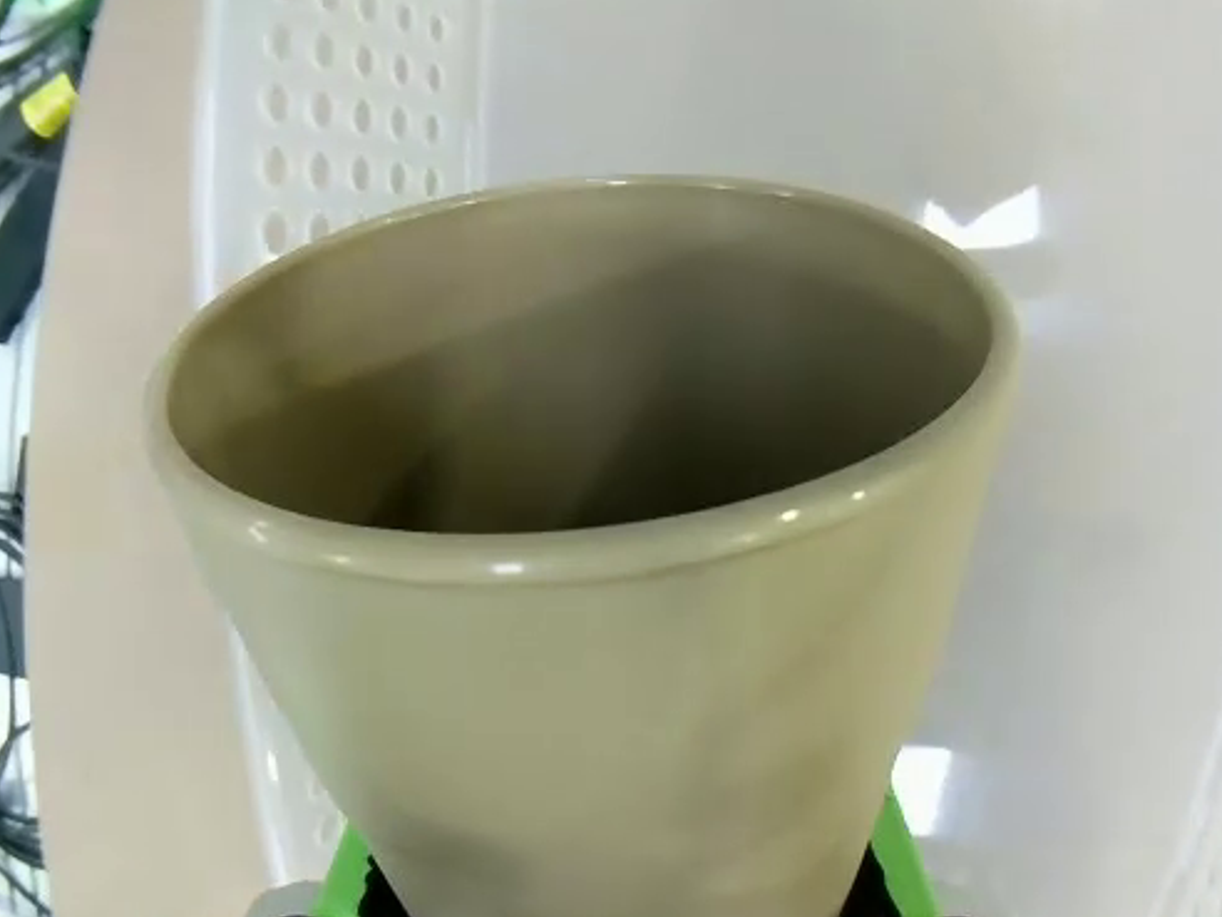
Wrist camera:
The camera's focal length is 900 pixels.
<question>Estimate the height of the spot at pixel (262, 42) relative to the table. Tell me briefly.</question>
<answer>It's 4.5 inches up.</answer>
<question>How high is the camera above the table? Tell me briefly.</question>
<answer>It's 8.9 inches up.</answer>
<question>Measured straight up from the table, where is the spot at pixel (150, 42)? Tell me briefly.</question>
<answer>Its height is 0.0 inches.</answer>
